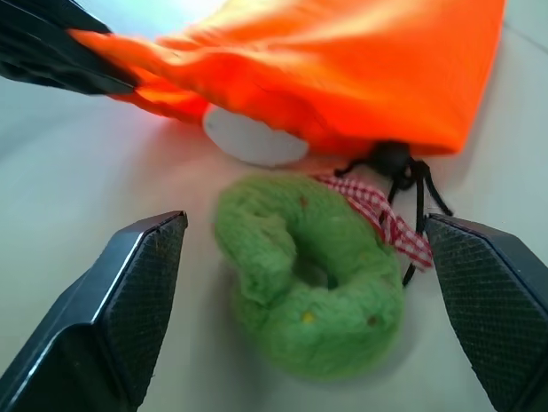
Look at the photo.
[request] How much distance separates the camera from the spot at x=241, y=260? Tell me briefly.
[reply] The spot at x=241, y=260 sits about 9.8 centimeters away.
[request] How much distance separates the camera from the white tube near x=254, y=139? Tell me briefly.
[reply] The white tube near x=254, y=139 sits about 13.4 centimeters away.
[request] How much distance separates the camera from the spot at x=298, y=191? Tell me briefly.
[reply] The spot at x=298, y=191 sits about 11.6 centimeters away.
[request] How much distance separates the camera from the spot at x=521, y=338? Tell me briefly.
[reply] The spot at x=521, y=338 sits about 6.1 centimeters away.
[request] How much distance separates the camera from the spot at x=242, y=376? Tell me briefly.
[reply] The spot at x=242, y=376 sits about 10.3 centimeters away.
